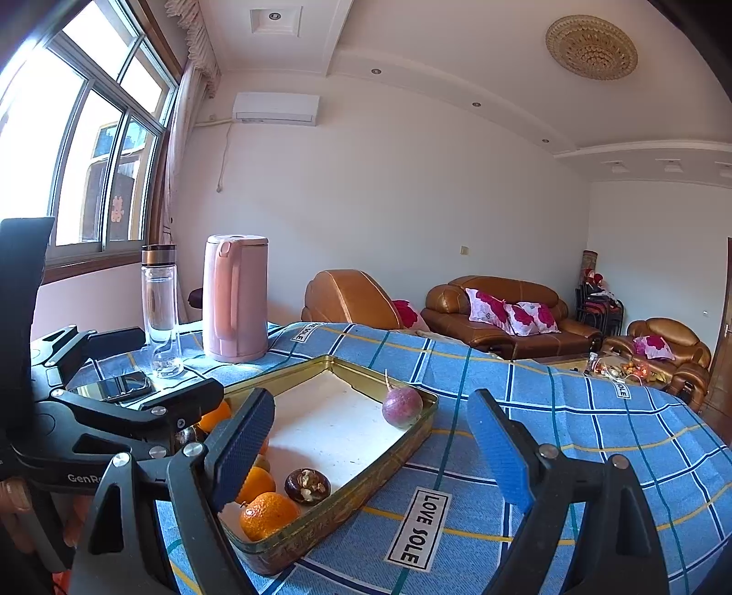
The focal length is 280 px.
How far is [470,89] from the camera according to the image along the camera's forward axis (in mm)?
2033

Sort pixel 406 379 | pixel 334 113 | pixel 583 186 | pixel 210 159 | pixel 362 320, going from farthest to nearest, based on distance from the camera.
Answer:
pixel 583 186 → pixel 334 113 → pixel 210 159 → pixel 362 320 → pixel 406 379

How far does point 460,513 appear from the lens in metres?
0.201

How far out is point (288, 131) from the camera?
209.5 centimetres

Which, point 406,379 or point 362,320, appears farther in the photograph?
point 362,320

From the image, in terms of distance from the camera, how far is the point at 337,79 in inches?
80.16

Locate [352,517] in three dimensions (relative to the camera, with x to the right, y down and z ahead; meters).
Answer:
(-0.015, 0.174, 0.196)

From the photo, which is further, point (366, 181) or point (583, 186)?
point (583, 186)

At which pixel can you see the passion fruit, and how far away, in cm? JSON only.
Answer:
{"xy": [401, 405], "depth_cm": 31.8}

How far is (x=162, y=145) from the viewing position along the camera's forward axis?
57.12 inches

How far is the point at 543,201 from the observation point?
117.95 inches

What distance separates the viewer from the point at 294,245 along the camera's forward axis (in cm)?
239.7

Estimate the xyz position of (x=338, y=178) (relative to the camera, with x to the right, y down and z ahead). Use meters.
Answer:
(-0.281, -1.249, 2.342)

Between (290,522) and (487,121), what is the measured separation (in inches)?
146.25

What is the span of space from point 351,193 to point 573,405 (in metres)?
2.473

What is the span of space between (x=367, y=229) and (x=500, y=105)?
6.965 feet

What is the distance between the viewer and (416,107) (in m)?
2.321

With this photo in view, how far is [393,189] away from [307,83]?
4.677 feet

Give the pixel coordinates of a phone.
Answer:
[114, 387]
